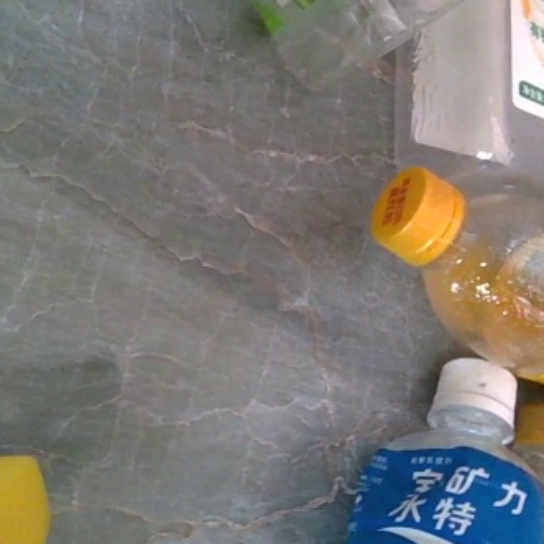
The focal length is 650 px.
Question: Rotating the image by a half turn, which half holds the orange juice bottle @ <526, 286>, left or right?
Answer: left

Question: If the orange juice bottle @ <526, 286> were pushed a little toward the right edge of the frame, would it get farther from the centre?
Answer: yes

